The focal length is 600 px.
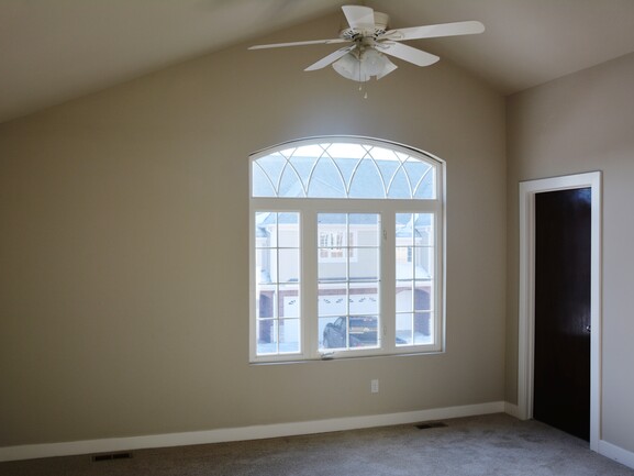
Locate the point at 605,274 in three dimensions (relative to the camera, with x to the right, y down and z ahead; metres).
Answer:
(2.12, 0.27, 4.45)

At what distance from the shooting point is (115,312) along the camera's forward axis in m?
4.55

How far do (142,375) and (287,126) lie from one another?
226 centimetres

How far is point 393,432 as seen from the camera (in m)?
4.97

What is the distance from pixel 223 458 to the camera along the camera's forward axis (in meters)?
4.37

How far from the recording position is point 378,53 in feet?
10.8

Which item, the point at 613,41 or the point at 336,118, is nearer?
the point at 613,41

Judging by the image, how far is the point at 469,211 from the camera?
17.9 feet

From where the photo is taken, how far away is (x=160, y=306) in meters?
4.64

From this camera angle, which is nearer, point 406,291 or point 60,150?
point 60,150

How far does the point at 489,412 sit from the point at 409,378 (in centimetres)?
86

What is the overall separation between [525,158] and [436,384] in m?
2.13

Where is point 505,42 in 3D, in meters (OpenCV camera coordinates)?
(1.46, -1.51, 4.68)

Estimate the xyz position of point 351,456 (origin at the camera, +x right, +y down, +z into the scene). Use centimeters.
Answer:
(25, 160, 443)

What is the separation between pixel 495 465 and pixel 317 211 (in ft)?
7.77

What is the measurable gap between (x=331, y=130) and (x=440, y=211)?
1.25 metres

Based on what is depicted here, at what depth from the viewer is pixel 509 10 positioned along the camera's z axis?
4231mm

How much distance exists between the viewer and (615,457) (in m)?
4.35

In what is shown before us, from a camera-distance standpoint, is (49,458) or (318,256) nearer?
(49,458)

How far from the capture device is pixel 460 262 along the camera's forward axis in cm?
544

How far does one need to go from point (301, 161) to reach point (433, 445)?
8.24 feet
